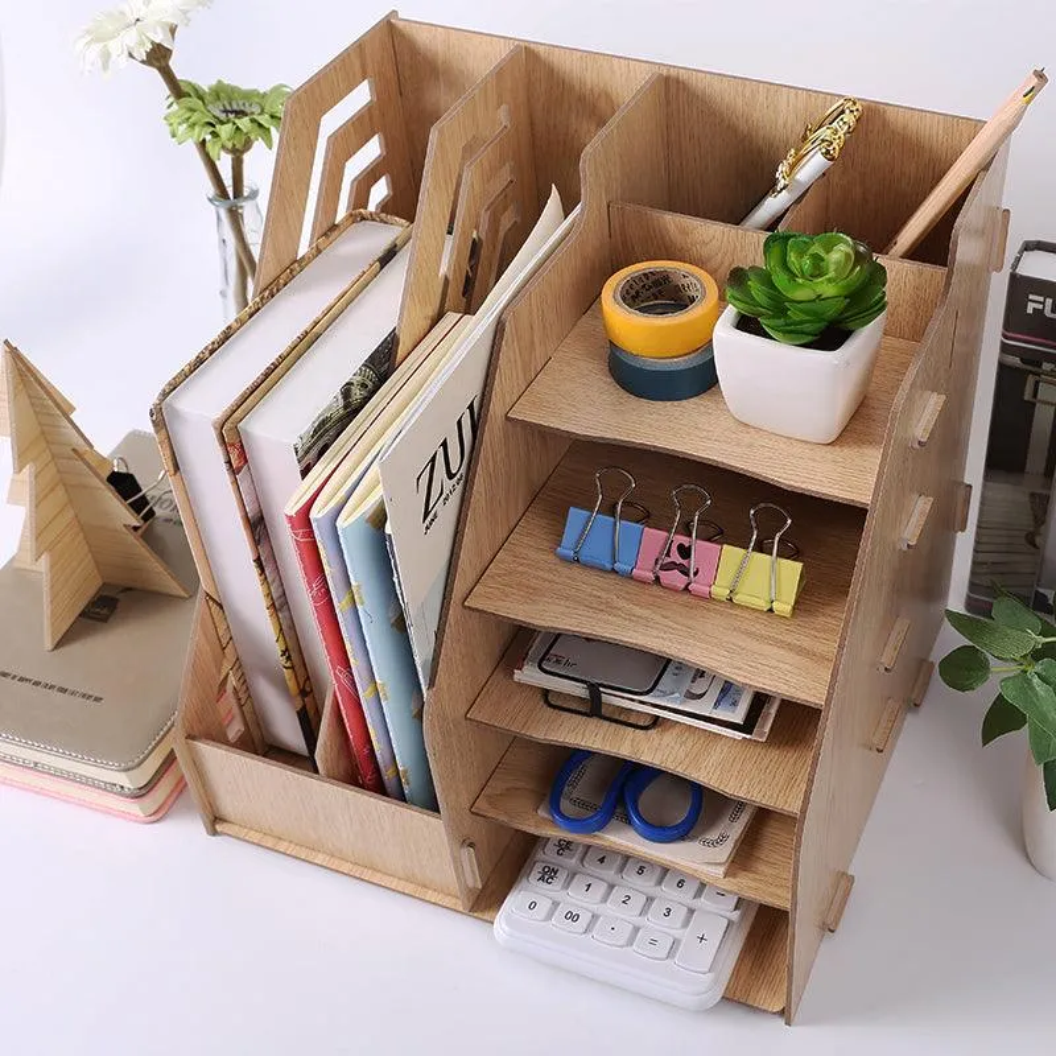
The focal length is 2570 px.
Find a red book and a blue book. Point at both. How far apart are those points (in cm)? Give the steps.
Red book: pixel (334, 647), depth ≈ 95.5 cm
Blue book: pixel (386, 635), depth ≈ 93.7 cm
Difference in the image plane ≈ 2.1 cm
Depth difference = 95.5 − 93.7 = 1.8 cm
Straight-line distance = √(difference in the image plane² + depth difference²) = √(2.1² + 1.8²) = 2.8 cm
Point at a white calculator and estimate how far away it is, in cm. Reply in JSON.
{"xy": [625, 922], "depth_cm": 98.5}
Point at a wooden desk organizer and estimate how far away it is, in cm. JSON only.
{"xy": [582, 421], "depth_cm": 91.7}
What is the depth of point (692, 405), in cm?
92.1
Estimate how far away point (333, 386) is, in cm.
93.5
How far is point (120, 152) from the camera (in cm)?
127.3
